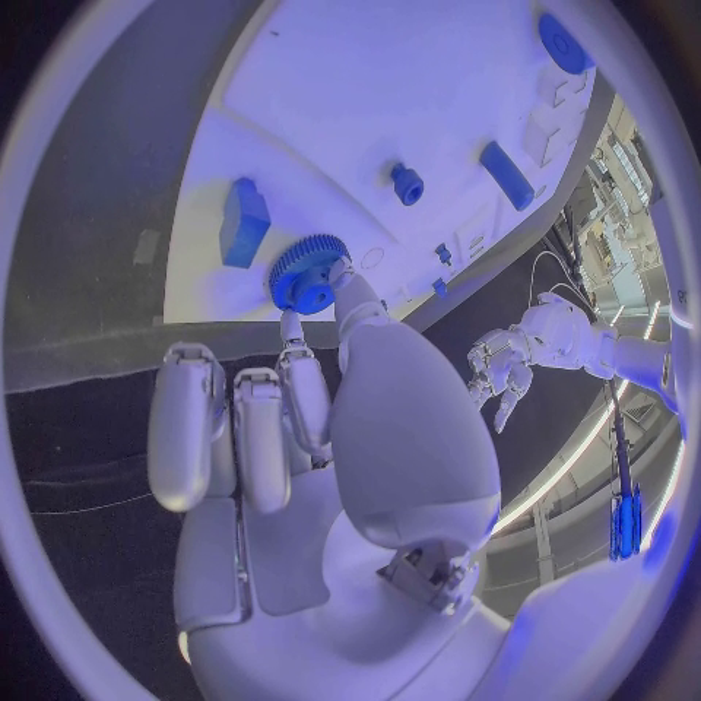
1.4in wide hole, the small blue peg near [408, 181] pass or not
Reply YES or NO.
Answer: YES.
